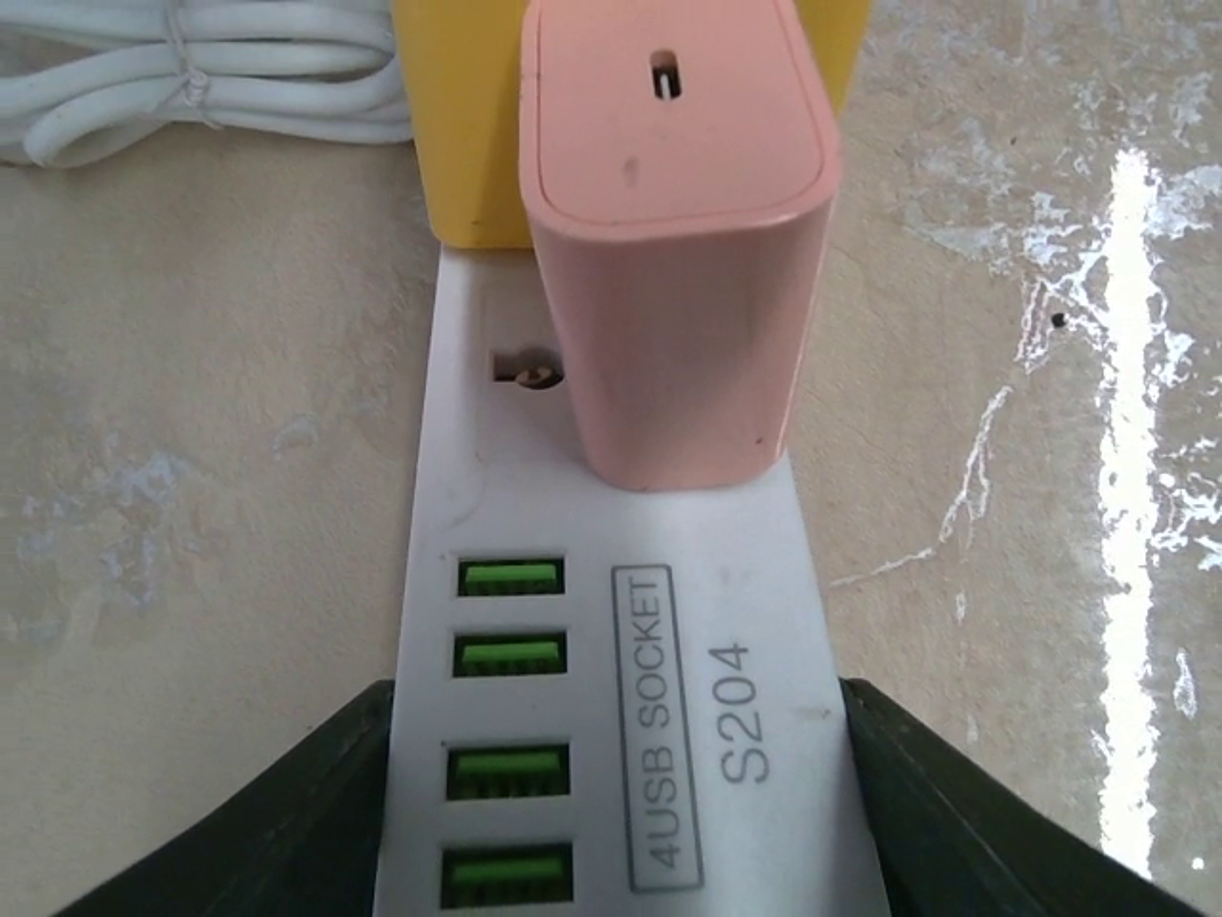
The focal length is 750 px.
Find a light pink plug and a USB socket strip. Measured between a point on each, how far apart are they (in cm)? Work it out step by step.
Light pink plug: at (680, 161), depth ≈ 6.3 cm
USB socket strip: at (621, 734), depth ≈ 7.8 cm
Offset across the image ≈ 5.4 cm
Depth offset = 7.8 - 6.3 = 1.5 cm
Distance = sqrt(offset across the image^2 + depth offset^2) = sqrt(5.4^2 + 1.5^2) = 5.6 cm
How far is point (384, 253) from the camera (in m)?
0.19
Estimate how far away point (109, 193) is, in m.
0.21
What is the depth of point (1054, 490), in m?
0.15
